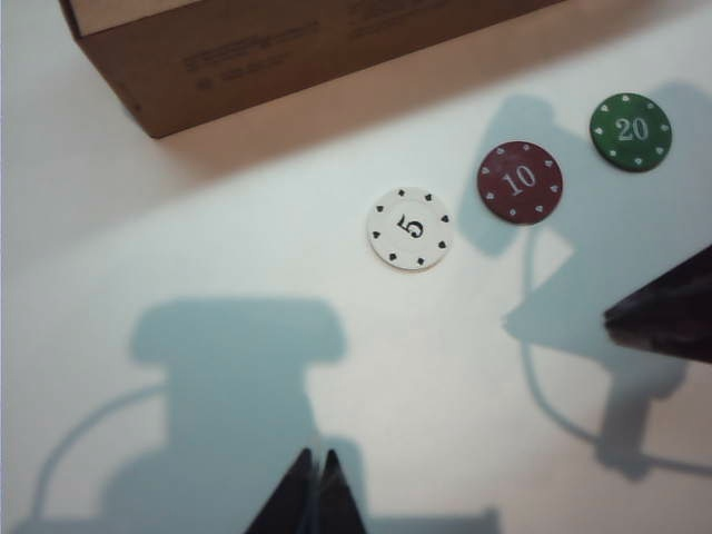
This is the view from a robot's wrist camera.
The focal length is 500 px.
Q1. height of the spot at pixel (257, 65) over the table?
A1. 24 millimetres

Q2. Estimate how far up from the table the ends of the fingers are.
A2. 119 millimetres

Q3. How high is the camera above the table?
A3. 220 millimetres

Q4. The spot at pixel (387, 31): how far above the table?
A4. 19 millimetres

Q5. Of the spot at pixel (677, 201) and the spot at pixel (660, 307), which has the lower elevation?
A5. the spot at pixel (677, 201)

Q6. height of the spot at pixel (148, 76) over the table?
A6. 38 millimetres

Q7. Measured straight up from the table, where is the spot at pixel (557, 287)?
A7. 0 millimetres

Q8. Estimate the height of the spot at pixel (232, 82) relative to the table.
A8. 19 millimetres

